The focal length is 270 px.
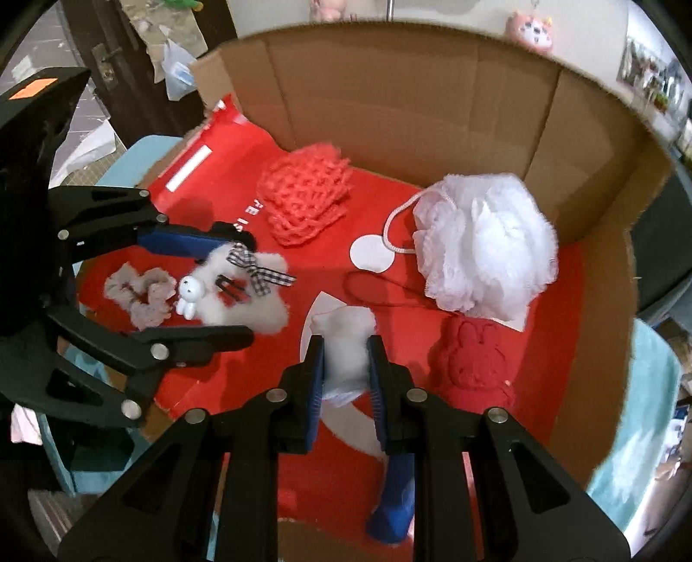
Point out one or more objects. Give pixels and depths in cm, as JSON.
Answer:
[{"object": "white bath pouf", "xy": [485, 247], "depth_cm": 11.6}, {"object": "cardboard box", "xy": [411, 108], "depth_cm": 15.2}, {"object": "white fluffy scrunchie", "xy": [260, 311], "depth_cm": 12.7}, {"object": "blue handle", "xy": [394, 502], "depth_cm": 9.5}, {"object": "red knitted bunny", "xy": [476, 363], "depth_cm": 11.7}, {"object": "pale scrunchie", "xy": [143, 294], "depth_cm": 17.6}]

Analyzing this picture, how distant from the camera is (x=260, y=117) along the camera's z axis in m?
0.23

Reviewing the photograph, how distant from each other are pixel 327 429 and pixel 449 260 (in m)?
0.12

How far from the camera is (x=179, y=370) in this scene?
15.6cm

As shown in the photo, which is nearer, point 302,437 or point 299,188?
point 302,437

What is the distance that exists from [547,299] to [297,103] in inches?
10.01

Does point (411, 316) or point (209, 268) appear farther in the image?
point (411, 316)

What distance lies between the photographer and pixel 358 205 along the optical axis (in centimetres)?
20.8

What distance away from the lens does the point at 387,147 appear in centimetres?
19.3

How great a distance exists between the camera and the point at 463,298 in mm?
132

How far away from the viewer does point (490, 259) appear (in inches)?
4.55

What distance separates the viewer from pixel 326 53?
140mm

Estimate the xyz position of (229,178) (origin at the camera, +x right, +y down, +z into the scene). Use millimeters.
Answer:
(-111, -95, 231)

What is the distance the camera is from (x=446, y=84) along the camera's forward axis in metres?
0.12

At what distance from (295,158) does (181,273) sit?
0.440ft

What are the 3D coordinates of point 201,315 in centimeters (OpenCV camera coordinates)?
(-7.2, 2.0, 12.2)

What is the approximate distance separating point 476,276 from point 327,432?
0.387 ft

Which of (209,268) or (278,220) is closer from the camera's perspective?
(209,268)
